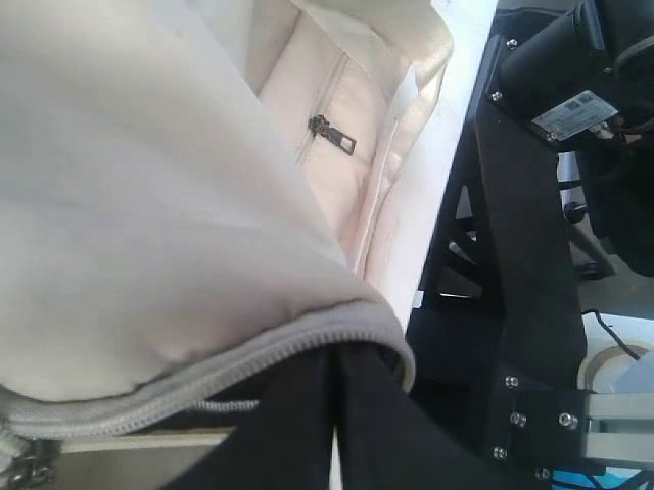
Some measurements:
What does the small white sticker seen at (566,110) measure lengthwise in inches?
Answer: 2.6
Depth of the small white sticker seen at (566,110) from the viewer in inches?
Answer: 18.0
